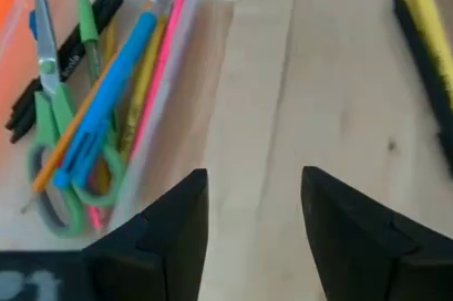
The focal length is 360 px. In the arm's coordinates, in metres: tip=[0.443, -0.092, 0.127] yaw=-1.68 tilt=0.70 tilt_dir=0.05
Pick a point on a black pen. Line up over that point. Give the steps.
Black pen: at (434, 86)
Where the gripper would land: (270, 219)
Gap right in the image ≈ 0.110 m
Gap up in the image ≈ 0.080 m
Image right, in the arm's axes = (cos(yaw), sin(yaw)) = (cos(-1.68), sin(-1.68)) = (-0.109, -0.994)
Image up, in the arm's axes = (-sin(yaw), cos(yaw)) = (0.994, -0.109)
Move = gap right * image right + gap up * image up = 0.110 * (-0.109, -0.994) + 0.080 * (0.994, -0.109) = (0.068, -0.118) m
Goal = tip + move = (0.443, -0.092) + (0.068, -0.118) = (0.511, -0.210) m
Distance to move = sqrt(0.068^2 + (-0.118)^2) = 0.136 m
Already lined up (within 0.02 m)? 0.136 >= 0.02, so no
